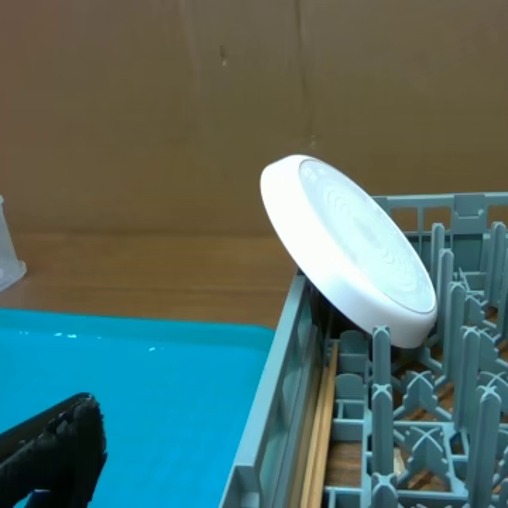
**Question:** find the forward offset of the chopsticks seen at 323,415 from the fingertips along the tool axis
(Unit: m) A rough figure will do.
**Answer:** 0.16 m

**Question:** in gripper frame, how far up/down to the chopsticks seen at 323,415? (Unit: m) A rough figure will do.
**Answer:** down 0.15 m

